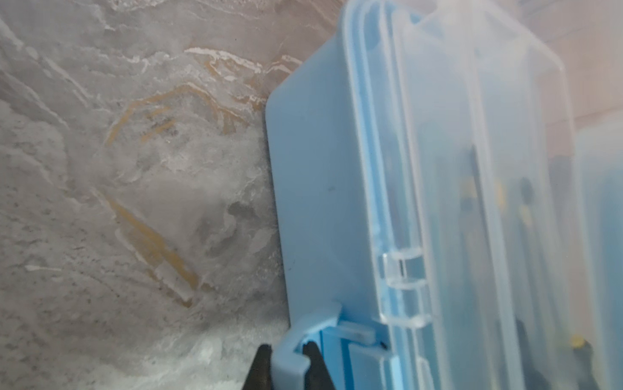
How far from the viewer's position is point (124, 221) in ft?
0.36

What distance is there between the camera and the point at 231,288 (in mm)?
135

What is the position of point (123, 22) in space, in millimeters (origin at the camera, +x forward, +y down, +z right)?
(117, -69, -81)

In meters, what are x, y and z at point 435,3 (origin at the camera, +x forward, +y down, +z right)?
(0.092, -0.055, 0.037)

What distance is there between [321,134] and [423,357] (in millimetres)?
79

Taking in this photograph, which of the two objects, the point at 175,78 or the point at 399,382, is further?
the point at 175,78

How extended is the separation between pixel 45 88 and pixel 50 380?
3.81 inches

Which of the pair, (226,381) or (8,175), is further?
(226,381)

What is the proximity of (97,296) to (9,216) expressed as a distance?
0.04 metres

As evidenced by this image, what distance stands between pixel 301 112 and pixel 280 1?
0.09 m

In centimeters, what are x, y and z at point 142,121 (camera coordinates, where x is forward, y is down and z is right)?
(11.8, -2.9, -7.3)

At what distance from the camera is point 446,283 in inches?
3.49

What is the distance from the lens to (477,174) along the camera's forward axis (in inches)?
3.23

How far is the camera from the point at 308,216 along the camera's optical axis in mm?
128

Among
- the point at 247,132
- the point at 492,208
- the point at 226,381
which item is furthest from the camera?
the point at 247,132

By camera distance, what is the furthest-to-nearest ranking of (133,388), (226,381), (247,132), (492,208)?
(247,132)
(226,381)
(133,388)
(492,208)

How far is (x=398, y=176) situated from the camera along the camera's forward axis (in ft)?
0.30

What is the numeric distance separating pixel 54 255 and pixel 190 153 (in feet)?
0.20

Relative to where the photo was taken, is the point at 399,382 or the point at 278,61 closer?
the point at 399,382

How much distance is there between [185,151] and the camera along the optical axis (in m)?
0.13

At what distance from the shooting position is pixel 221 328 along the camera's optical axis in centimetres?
12.9

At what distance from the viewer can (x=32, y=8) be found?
98mm

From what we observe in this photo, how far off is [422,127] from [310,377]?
0.241 feet
